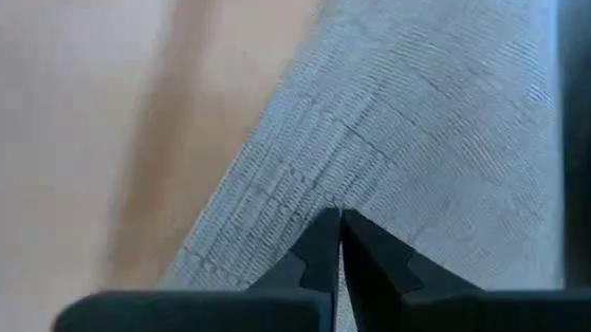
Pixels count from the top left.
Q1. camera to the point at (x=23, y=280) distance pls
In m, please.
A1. About 0.085 m.

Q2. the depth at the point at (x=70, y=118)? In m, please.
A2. 0.084 m or so.

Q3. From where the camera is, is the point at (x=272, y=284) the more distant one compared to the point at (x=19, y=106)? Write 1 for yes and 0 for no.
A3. 0

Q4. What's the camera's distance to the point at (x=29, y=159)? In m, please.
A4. Its depth is about 0.083 m.

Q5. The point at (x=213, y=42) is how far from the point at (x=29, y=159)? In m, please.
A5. Straight line: 0.052 m.

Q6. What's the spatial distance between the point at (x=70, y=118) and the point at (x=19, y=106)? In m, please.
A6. About 0.011 m, straight-line.

